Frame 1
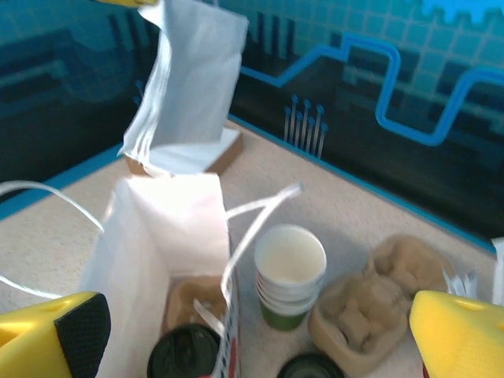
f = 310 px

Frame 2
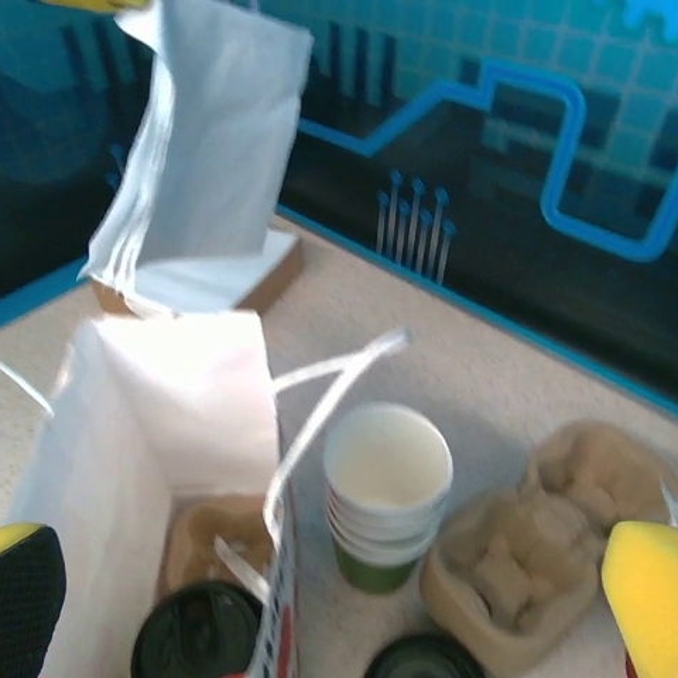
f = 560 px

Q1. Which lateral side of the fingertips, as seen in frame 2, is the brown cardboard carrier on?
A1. right

